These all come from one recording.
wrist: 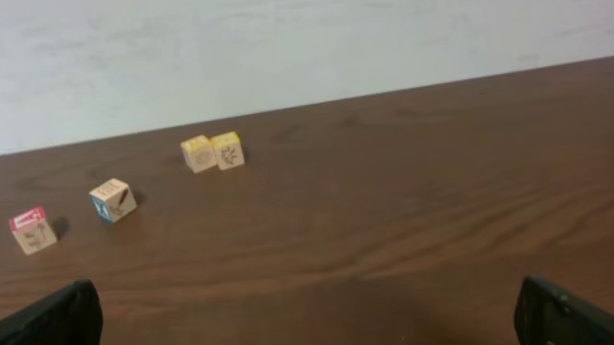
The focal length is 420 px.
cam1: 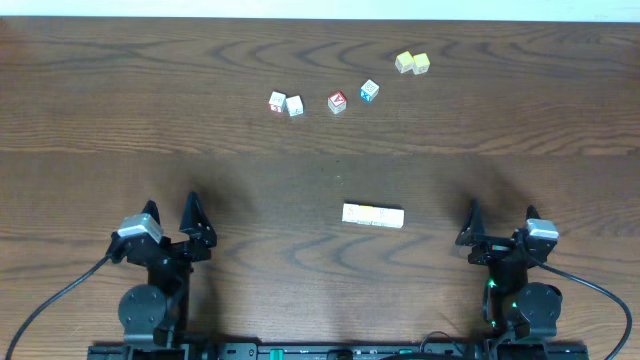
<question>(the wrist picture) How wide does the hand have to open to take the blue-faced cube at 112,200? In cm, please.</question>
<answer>3.9 cm</answer>
